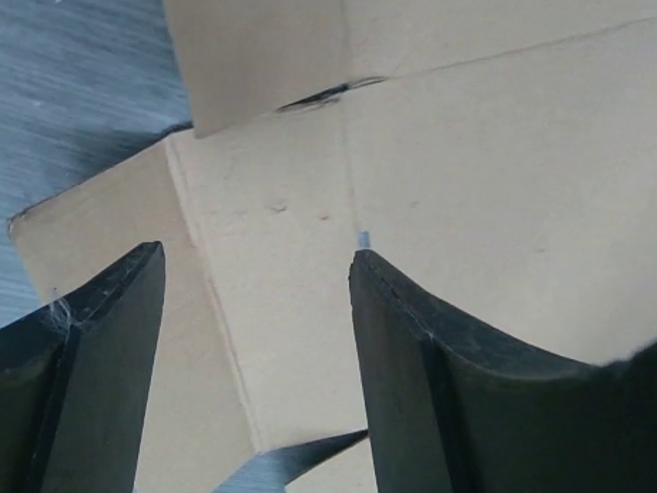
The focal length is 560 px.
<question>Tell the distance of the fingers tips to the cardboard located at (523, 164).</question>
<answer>132 mm.</answer>
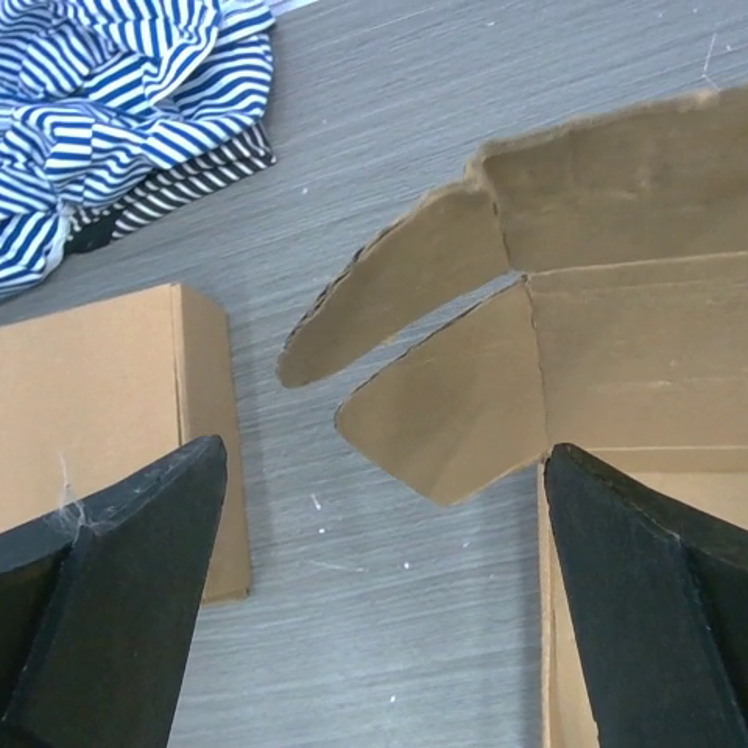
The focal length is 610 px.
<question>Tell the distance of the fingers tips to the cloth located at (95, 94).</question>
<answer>406 mm.</answer>
